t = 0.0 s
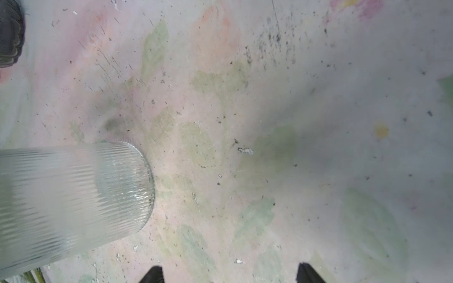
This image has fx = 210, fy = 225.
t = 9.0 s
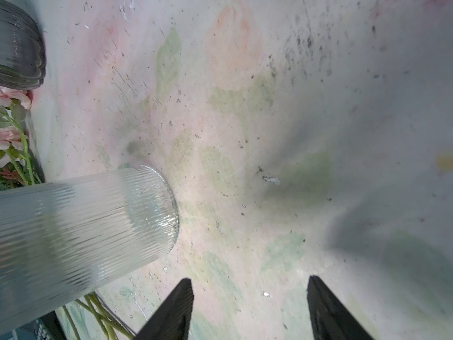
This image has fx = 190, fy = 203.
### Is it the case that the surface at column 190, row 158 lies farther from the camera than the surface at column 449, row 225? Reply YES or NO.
YES

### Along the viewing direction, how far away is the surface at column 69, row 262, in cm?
12.9 cm

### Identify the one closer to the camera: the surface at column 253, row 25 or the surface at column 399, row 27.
the surface at column 399, row 27

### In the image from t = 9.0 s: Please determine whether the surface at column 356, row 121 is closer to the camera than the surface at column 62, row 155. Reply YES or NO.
YES

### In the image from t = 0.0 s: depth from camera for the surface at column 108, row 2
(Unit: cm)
22.7 cm

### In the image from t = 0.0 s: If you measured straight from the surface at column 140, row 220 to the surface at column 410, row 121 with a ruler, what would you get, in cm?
20.6 cm

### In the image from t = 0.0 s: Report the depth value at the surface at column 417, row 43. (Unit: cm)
11.4 cm

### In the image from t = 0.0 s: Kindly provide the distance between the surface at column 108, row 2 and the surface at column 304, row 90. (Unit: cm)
22.0 cm

